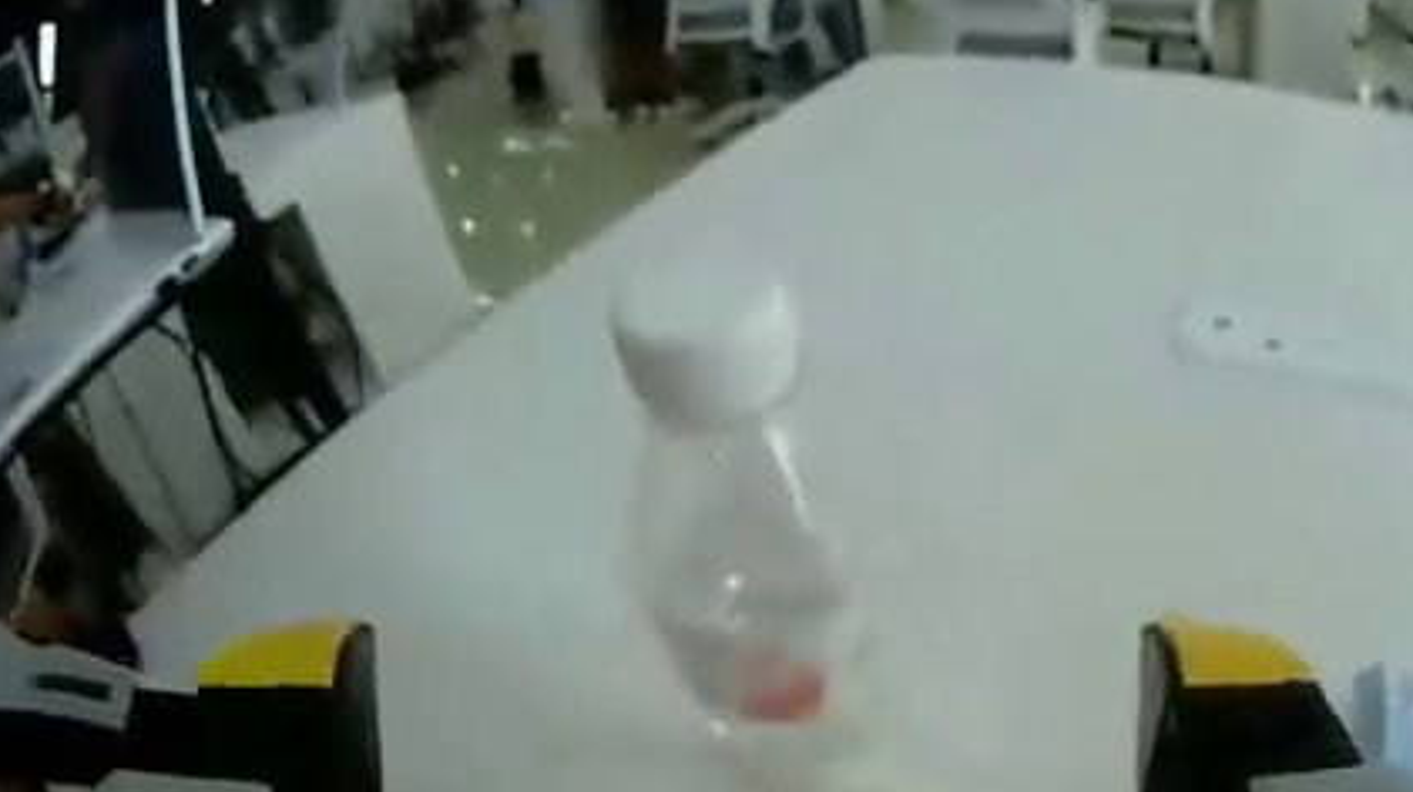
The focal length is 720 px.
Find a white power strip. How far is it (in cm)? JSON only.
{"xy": [1223, 337], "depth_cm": 34.5}
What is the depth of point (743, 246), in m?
0.532
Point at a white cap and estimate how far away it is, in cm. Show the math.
Pixel: (709, 337)
Edges: (626, 366), (792, 310)
Size in the image = √((792 − 626)² + (366 − 310)²) = 175 px
Actual size ≈ 3.0 cm
Distance = focal length × actual size ÷ size in the image = 720 × 3.0 ÷ 175 = 12.3 cm
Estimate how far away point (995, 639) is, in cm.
23.5
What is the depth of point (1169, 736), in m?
0.070
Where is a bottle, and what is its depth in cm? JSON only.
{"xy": [729, 565], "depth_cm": 14.0}
